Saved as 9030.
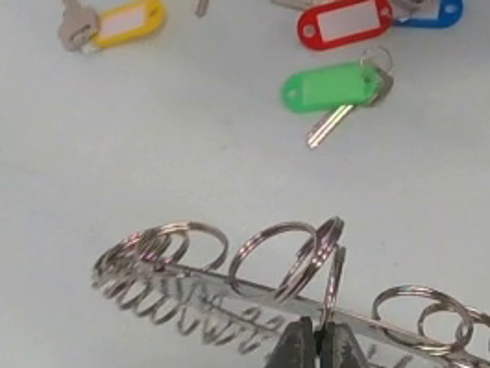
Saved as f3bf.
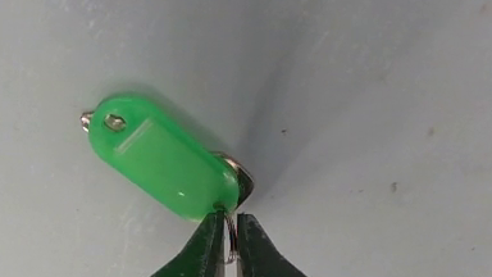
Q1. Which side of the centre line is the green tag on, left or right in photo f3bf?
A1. left

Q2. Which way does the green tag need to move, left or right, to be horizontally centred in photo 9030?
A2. left

